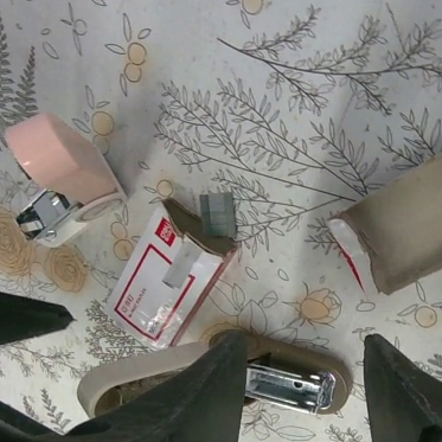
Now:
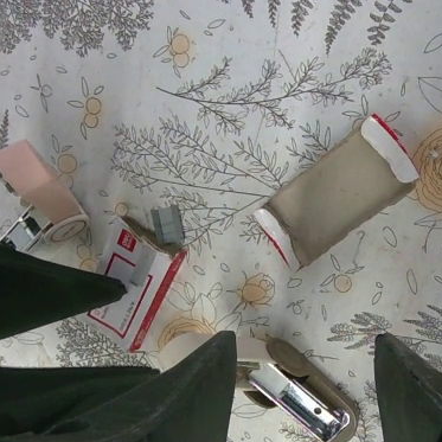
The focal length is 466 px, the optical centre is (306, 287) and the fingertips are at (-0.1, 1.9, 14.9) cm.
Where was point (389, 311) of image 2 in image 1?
out of view
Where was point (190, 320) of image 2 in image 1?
[235, 327]
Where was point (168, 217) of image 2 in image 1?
[219, 206]
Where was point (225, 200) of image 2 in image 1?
[292, 196]
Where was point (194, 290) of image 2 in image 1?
[244, 295]
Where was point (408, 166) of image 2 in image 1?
out of view
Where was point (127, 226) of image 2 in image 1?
[167, 215]
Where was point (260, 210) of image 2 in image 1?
[336, 219]
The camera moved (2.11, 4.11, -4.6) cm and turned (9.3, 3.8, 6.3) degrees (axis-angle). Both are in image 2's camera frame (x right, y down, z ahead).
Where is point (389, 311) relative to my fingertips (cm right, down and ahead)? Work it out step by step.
In image 1: out of view, so can't triangulate
Estimated depth ≈ 23.6 cm
Right of the camera = (x − centre x) × depth / focal length = (389 − 306) × 23.6 / 466 = 4.2 cm
Down from the camera = (y − centre y) × depth / focal length = (311 − 287) × 23.6 / 466 = 1.2 cm
From the fingertips = (right, down, depth) − fingertips = (4.2, 1.2, 23.6) − (-0.1, 1.9, 14.9) = (4.3, -0.7, 8.7) cm
Would closing now pinch that exact spot? no
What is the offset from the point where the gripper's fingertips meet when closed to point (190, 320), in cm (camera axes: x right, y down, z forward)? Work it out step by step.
In image 1: (235, 327)
Lens distortion: small
Without the rotation = (235, 327) rotated by (-9.3, -3.8, -6.3) degrees = (210, 416)
Disparity in y = 416 − 320 = 96 px
Pixels from centre = 416 − 287 = 129 px
Depth = (focal length × move down − pixels from centre × move ahead) / disparity = (466 × 4.11 − 129 × (-4.6)) / 96 = (1915.26 − (-593.4)) / 96 = 2508.66 / 96 = 26.1 cm
Right of the camera = (x − centre x) × depth / focal length = (190 − 306) × 26.1 / 466 = -6.5 cm
Down from the camera = (y − centre y) × depth / focal length = (320 − 287) × 26.1 / 466 = 1.8 cm
From the fingertips = (right, down, depth) − fingertips = (-6.5, 1.8, 26.1) − (-0.1, 1.9, 14.9) = (-6.4, -0.1, 11.2) cm
Would closing now pinch that exact spot? no
